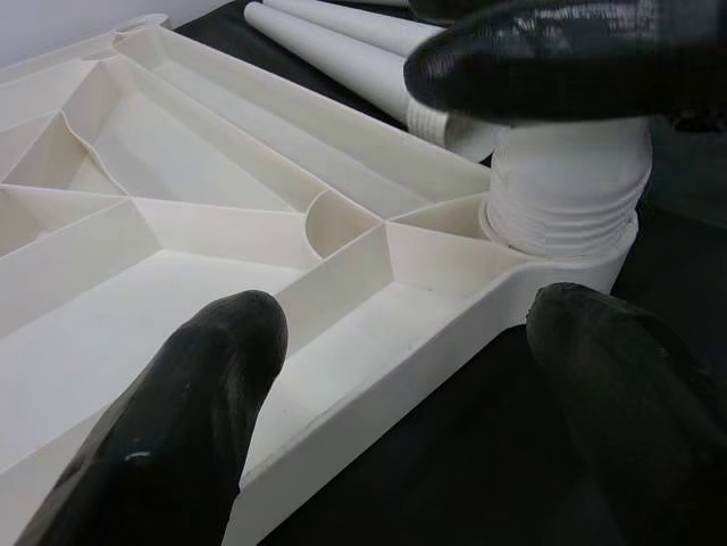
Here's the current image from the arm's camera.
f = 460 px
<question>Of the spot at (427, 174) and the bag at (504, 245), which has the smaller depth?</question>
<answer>Not in this picture</answer>
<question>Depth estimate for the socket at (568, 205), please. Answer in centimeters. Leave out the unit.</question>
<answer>13.5</answer>
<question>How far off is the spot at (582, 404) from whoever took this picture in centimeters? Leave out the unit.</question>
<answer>8.0</answer>
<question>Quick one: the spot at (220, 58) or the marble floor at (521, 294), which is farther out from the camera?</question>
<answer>Can't see any marble floor</answer>
